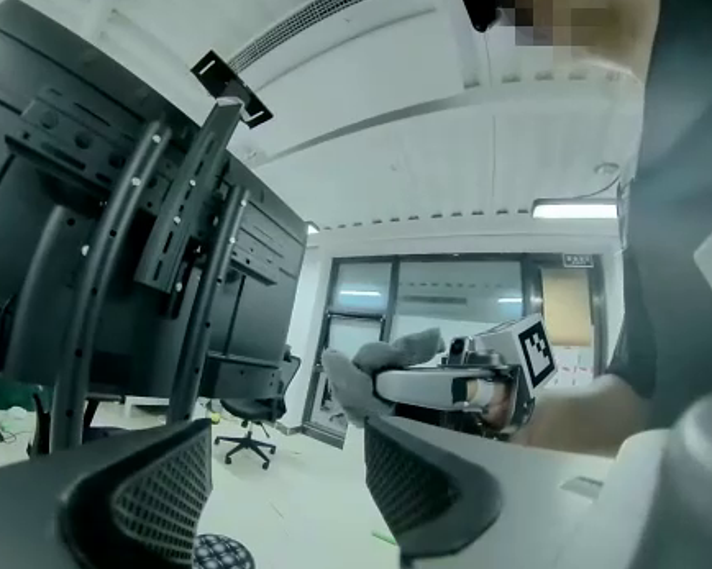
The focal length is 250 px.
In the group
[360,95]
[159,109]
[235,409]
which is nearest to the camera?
[159,109]

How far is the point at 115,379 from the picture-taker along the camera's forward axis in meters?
0.299

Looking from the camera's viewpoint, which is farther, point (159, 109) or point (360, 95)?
point (360, 95)

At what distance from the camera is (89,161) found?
22.9 centimetres

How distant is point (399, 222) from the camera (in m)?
3.297

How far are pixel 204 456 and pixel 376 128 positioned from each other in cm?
202.8

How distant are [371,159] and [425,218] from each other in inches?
46.55

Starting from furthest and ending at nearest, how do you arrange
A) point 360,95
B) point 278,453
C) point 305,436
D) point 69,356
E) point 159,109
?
point 305,436 > point 278,453 > point 360,95 > point 159,109 > point 69,356

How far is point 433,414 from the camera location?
212mm

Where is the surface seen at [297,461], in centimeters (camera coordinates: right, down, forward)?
(-52.9, 188.6, 221.6)

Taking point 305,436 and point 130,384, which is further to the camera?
point 305,436

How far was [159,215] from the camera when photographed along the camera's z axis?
1.165 ft

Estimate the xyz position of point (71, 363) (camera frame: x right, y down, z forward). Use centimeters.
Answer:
(-37.3, 10.4, 18.4)

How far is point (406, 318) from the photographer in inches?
132.20

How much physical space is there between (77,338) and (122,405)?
2.922 meters

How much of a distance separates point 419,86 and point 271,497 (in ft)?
9.456

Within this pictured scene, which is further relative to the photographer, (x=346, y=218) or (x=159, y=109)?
(x=346, y=218)

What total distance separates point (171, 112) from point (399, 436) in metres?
0.767

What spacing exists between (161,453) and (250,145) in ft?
7.007

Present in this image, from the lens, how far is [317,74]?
1180 mm

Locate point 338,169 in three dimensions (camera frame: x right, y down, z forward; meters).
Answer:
(-0.138, -1.164, 2.429)

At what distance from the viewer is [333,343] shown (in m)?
3.602

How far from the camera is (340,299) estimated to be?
3.803 meters
